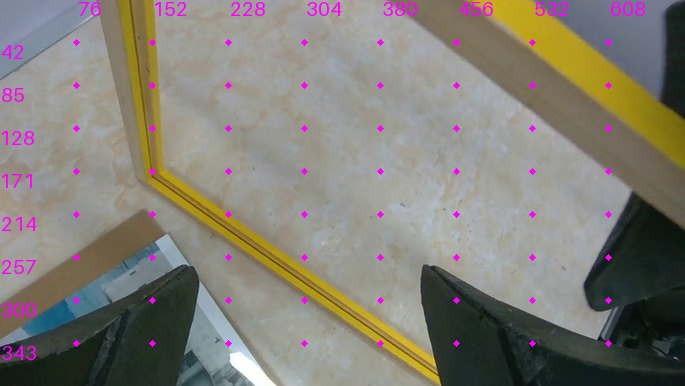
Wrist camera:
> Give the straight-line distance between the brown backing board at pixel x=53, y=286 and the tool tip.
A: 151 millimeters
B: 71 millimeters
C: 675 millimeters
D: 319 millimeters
D
